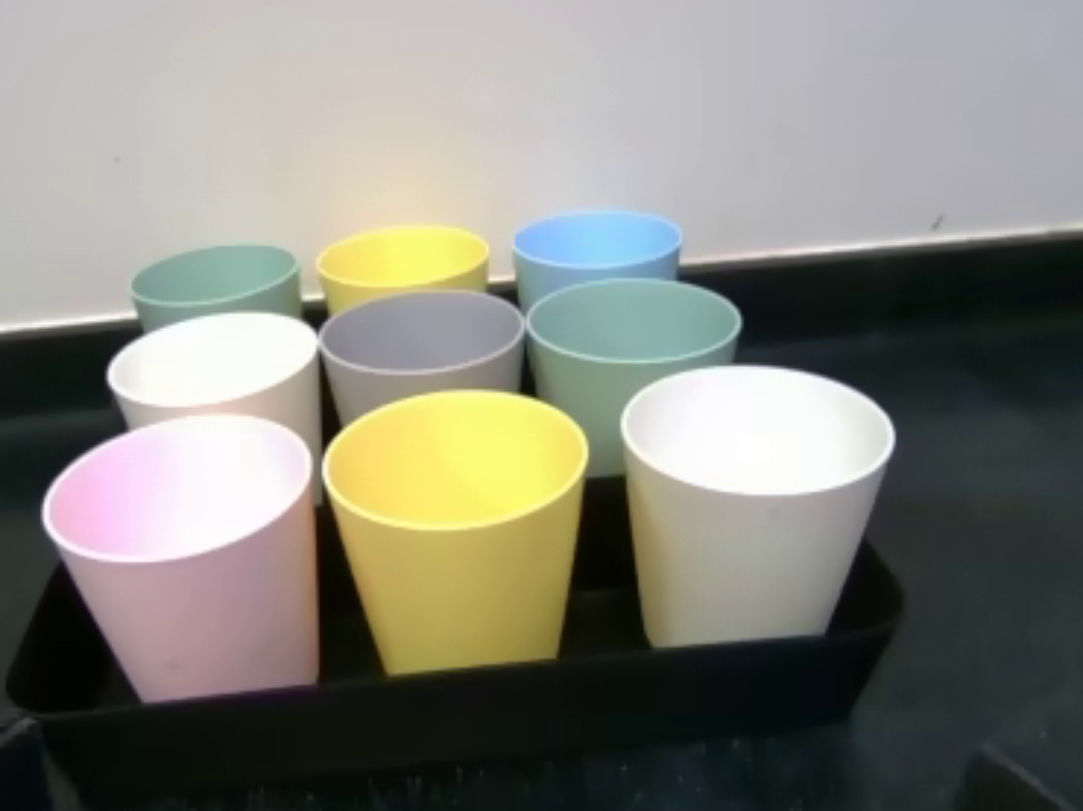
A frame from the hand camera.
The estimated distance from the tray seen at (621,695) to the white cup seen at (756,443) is 91 mm.
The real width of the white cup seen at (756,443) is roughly 65 mm.
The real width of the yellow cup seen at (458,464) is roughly 62 mm.
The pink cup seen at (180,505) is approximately 66 mm in width.
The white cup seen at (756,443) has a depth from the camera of 297 mm.
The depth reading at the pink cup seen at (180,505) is 286 mm.
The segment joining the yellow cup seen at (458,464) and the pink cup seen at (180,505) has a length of 86 mm.
